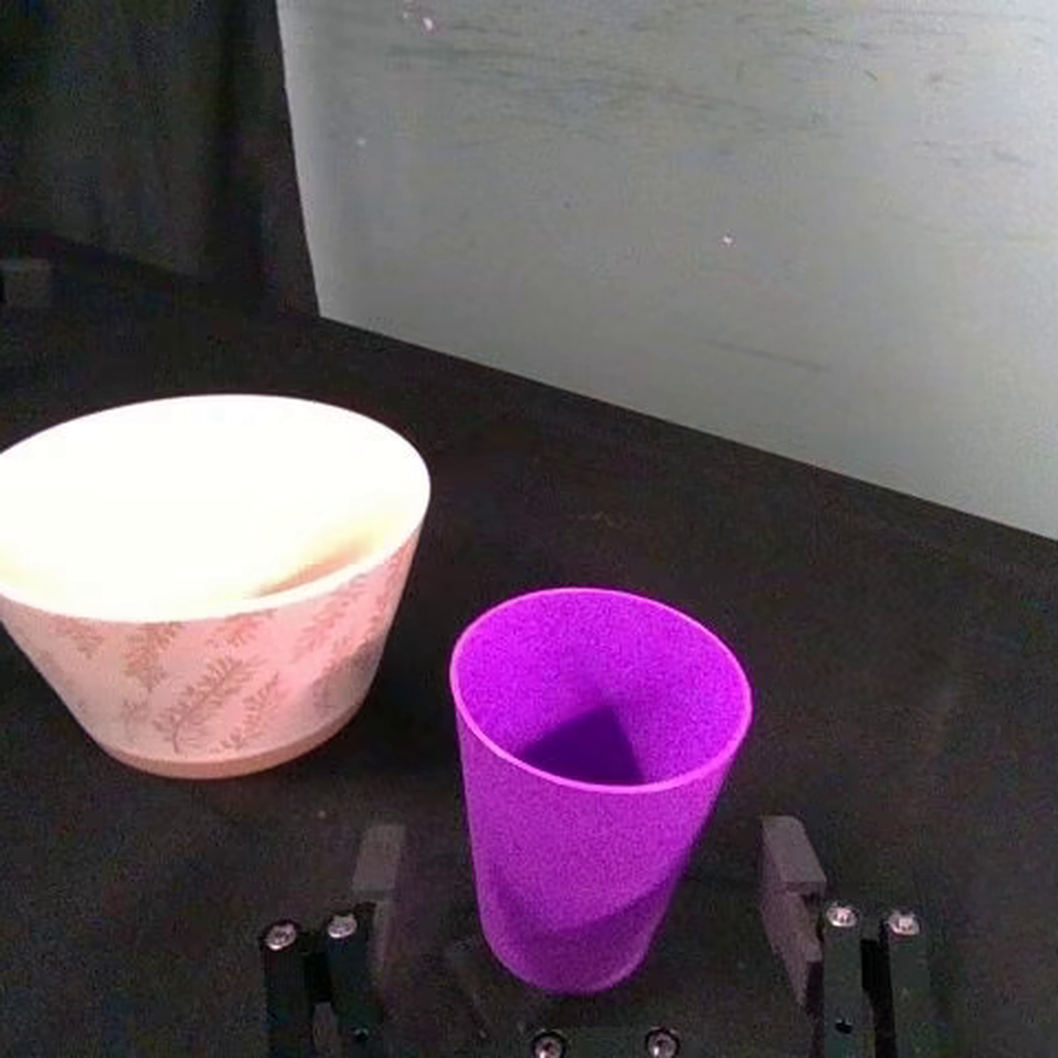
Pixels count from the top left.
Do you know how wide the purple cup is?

The purple cup measures 56 mm across.

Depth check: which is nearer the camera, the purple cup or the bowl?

When the purple cup and the bowl are compared by distance to the camera, the closer is the purple cup.

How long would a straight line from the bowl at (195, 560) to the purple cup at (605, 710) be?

In the real scene, the bowl at (195, 560) and the purple cup at (605, 710) are separated by 175 mm, point to point.

